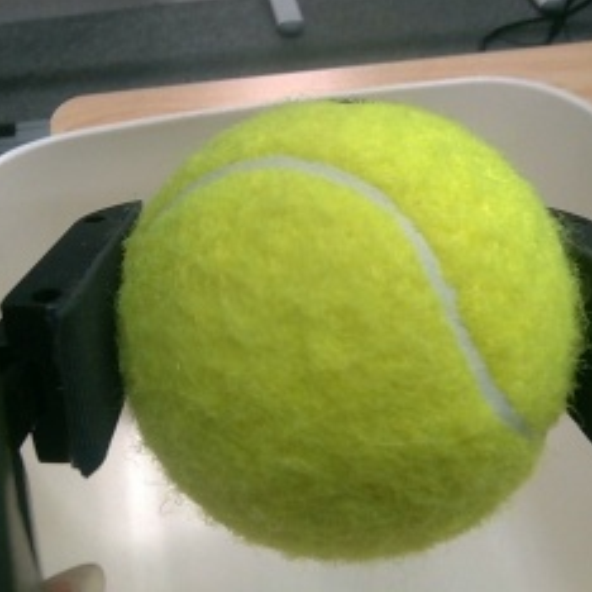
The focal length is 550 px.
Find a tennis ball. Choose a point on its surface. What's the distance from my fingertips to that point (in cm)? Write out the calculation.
Where the fingertips would meet: pixel (317, 264), depth ≈ 10.8 cm
Tennis ball: pixel (350, 299), depth ≈ 4.9 cm
Forward = object depth - fingertip depth = 4.9 - 10.8 = -5.9 cm
Right of the fingertips ≈ 0.0 cm
Down from the fingertips ≈ 0.6 cm
Straight-line distance = √(forward² + right² + down²) = √((-5.9)² + 0.0² + 0.6²) = 5.9 cm
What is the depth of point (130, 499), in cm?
22.1
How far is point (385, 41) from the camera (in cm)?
152.3
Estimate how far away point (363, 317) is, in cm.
4.9
